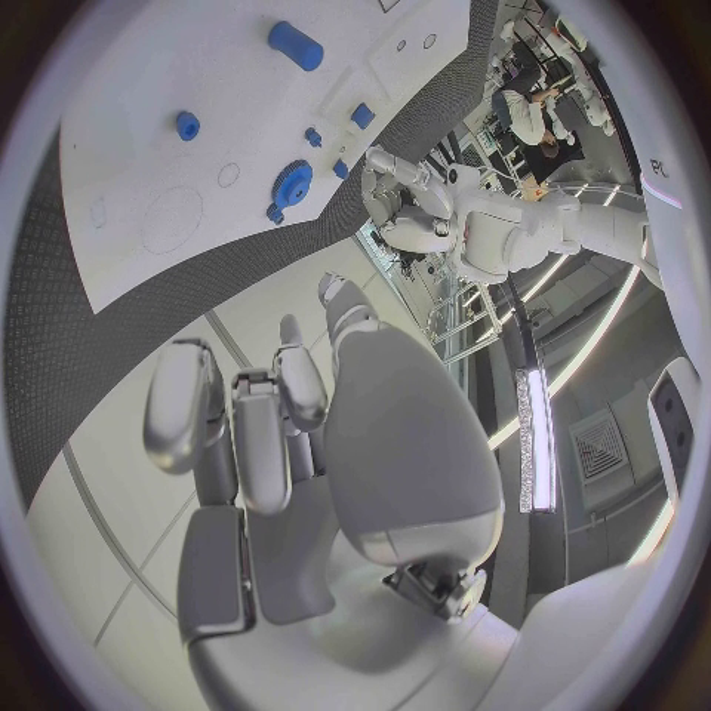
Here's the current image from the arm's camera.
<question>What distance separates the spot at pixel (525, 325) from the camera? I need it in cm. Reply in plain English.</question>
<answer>The distance between the lens and the spot at pixel (525, 325) is 56 cm.</answer>
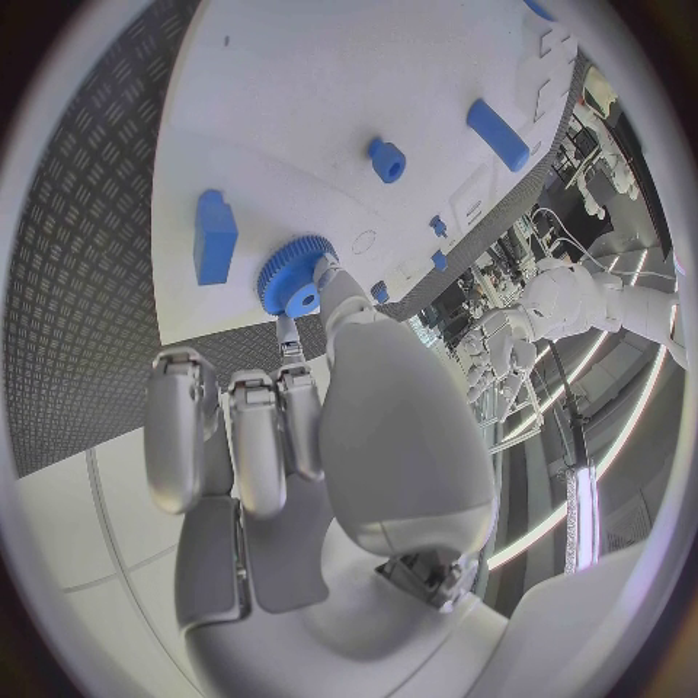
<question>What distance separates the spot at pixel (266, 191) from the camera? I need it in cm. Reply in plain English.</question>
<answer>The distance between the lens and the spot at pixel (266, 191) is 8 cm.</answer>
